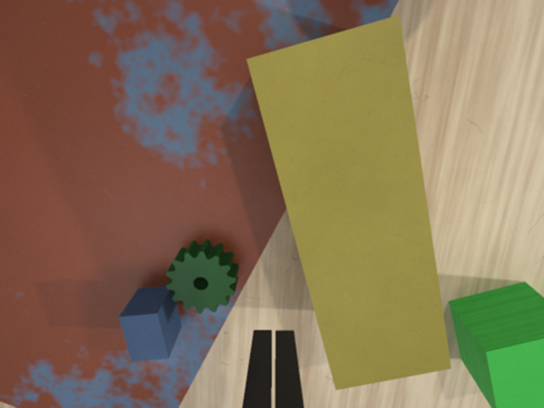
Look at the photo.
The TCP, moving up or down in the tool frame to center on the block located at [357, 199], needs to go 35 mm up.
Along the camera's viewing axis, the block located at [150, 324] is 235 mm out.
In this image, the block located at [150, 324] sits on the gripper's left.
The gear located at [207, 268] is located 123 mm from the end effector's fingertips.
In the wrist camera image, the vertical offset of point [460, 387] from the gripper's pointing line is 135 mm down.
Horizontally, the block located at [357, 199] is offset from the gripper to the right.
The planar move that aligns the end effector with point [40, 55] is 134 mm left and 97 mm up.
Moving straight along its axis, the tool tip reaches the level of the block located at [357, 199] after 59 mm.
